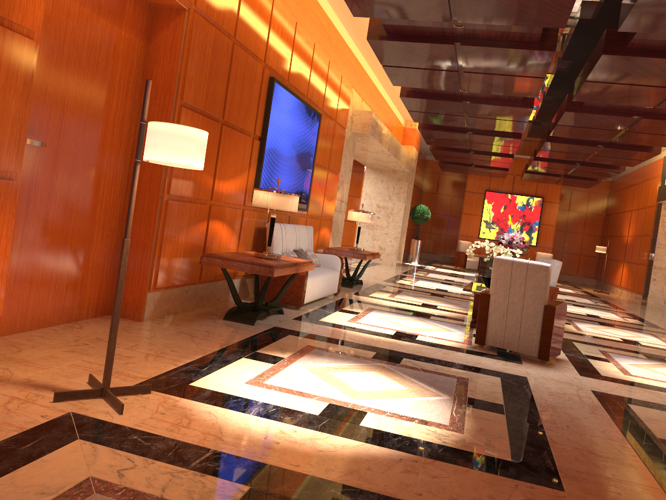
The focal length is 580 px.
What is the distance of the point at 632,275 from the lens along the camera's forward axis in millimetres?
16646

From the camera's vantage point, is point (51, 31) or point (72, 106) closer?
point (51, 31)

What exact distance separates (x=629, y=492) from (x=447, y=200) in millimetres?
20750

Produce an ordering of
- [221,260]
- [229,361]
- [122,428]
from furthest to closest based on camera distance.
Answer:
[221,260] > [229,361] > [122,428]

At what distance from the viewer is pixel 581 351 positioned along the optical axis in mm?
6556

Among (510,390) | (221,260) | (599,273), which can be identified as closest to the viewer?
(510,390)

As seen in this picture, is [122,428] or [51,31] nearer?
[122,428]

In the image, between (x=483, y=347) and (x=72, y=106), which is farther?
(x=483, y=347)

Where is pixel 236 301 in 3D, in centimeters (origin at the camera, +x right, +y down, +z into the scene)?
(-93, 71, 554)

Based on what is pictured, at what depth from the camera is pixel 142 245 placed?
15.9 ft

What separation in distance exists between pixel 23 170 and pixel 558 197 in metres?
19.0

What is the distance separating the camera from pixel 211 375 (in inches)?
143

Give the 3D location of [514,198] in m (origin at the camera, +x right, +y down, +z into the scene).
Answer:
(6.39, -0.99, 20.34)

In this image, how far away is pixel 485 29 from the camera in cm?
631

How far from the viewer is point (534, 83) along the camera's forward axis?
7.77 m

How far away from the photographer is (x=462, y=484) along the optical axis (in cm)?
258

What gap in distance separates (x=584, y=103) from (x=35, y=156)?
25.4 feet

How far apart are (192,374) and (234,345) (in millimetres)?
891

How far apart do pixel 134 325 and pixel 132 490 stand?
2.70 meters

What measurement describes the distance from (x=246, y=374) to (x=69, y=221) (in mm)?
1790

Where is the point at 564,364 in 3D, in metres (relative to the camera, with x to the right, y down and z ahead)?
(2.27, 1.35, 5.65)

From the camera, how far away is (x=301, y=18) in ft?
24.1

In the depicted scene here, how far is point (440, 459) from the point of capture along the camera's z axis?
2.83m
